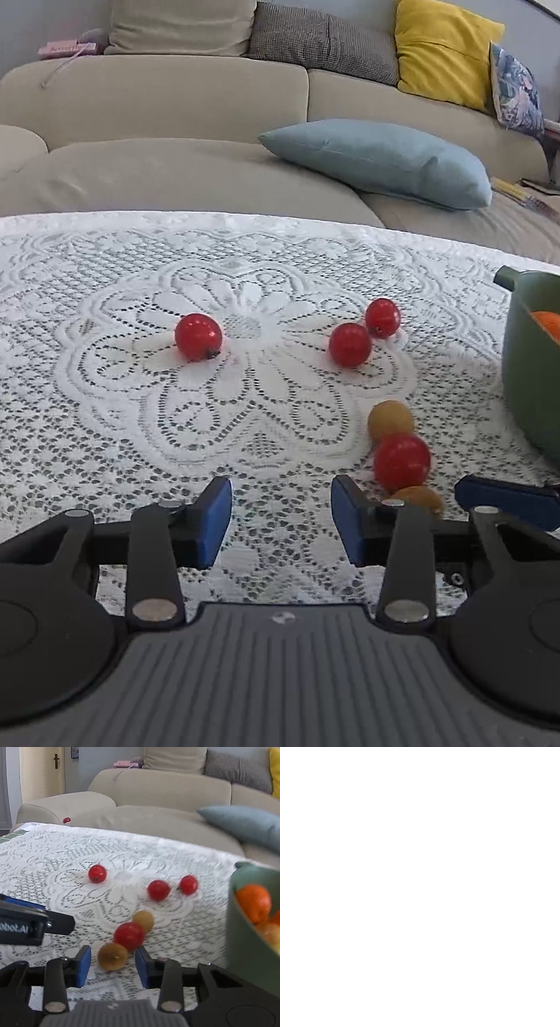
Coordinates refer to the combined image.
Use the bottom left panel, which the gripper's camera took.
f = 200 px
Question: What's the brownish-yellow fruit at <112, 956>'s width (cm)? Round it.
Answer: Roughly 3 cm.

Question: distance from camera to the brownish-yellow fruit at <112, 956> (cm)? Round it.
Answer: I'd estimate 18 cm.

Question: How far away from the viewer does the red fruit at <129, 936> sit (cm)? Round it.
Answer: The red fruit at <129, 936> sits about 19 cm away.

